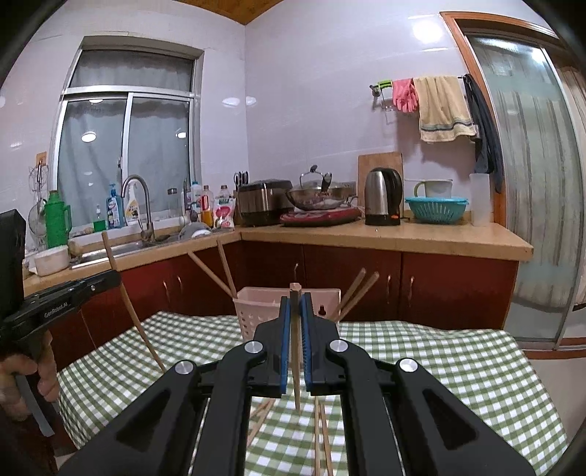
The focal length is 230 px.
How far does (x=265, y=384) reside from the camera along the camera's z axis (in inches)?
2.57

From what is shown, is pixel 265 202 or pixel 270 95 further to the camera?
pixel 270 95

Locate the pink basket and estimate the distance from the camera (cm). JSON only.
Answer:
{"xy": [256, 311], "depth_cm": 36.5}

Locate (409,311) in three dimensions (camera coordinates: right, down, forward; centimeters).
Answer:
(35.3, 19.9, 60.9)

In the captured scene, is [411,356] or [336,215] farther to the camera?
[336,215]

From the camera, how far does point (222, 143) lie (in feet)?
4.990

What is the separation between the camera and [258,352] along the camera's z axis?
76 millimetres

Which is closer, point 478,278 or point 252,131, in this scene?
point 478,278

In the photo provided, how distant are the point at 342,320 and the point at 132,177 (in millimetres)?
1175

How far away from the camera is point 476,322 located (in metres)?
0.471

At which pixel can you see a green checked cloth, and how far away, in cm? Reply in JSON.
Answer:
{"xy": [440, 366], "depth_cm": 30.9}

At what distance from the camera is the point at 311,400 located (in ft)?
0.982

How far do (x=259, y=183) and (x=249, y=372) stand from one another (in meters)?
1.093

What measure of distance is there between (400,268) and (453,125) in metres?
0.752

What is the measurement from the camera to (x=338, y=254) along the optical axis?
2.399ft

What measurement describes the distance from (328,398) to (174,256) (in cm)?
72.4

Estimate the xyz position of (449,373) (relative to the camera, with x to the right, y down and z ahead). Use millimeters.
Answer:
(279, 228, 283)

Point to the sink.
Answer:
[121,251]

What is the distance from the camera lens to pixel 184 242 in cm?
83.0

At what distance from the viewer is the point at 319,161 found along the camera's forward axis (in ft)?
4.346
